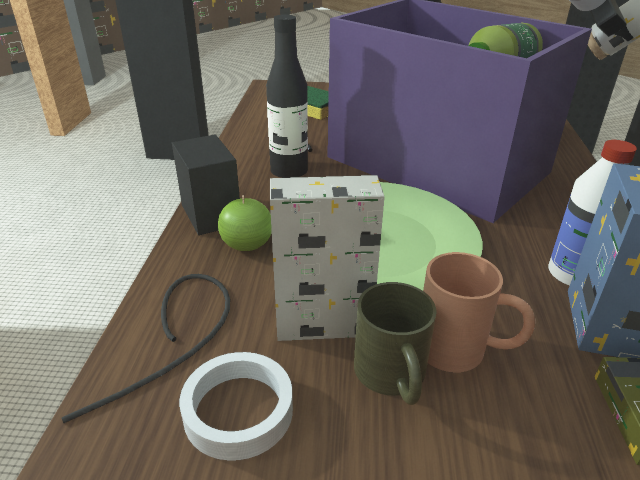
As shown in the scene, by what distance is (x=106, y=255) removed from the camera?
6.094 feet

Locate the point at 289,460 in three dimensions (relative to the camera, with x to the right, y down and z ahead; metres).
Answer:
(-0.025, 0.182, 0.444)

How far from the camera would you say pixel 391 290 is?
513mm

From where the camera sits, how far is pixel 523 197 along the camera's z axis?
2.611 feet

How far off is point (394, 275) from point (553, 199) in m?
0.315

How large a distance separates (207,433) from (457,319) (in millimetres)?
236

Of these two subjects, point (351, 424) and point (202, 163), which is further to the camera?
point (202, 163)

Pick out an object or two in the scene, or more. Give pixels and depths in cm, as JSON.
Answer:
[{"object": "box", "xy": [323, 252], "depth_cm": 49.2}, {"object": "bottle", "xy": [287, 104], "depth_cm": 77.0}]

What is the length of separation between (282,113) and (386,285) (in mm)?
370

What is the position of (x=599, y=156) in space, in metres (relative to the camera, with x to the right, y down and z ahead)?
(1.306, -0.390, 2.515)

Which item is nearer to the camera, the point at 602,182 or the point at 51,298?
the point at 602,182

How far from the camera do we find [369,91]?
2.567ft

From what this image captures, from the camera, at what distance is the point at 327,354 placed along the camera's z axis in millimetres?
539

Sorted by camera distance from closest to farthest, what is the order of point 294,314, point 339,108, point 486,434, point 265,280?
point 486,434 < point 294,314 < point 265,280 < point 339,108

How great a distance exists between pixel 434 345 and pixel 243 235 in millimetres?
262

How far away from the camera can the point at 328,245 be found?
0.488m

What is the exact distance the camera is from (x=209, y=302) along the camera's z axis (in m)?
0.602

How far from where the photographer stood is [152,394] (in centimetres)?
49.7
